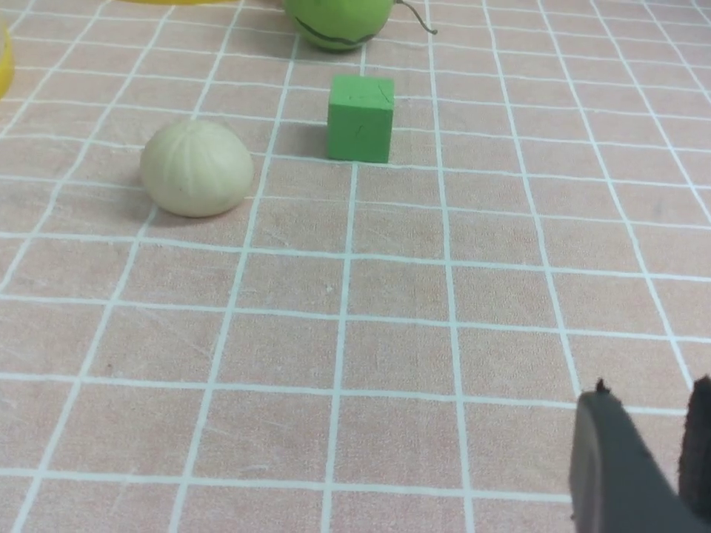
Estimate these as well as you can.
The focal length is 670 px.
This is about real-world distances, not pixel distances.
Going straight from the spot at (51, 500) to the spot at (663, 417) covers 22 cm.
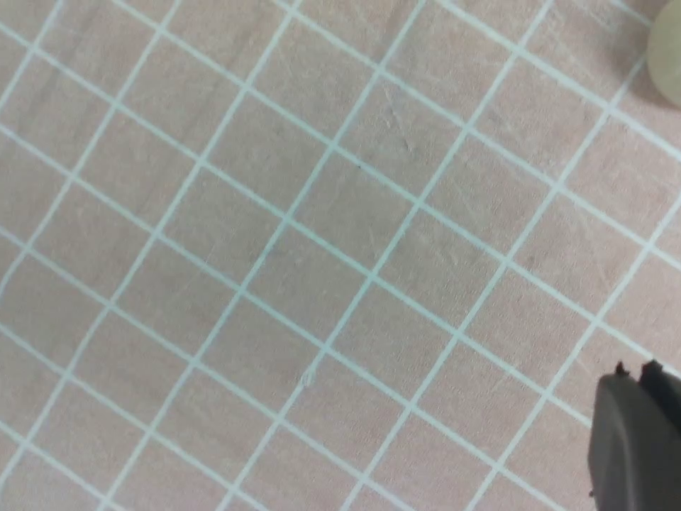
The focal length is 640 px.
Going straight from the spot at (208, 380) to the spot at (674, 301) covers 22 cm.
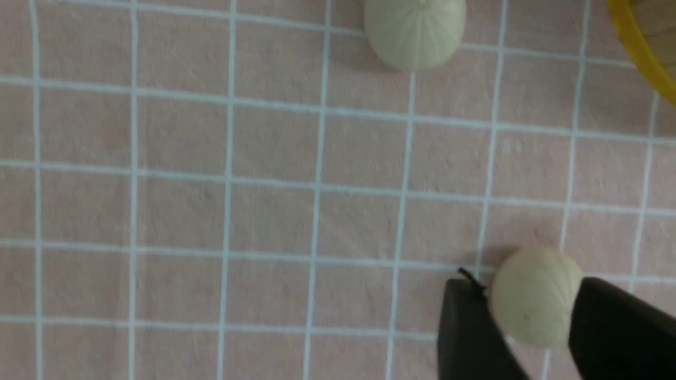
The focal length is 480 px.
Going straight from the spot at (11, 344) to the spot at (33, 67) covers 15 cm.
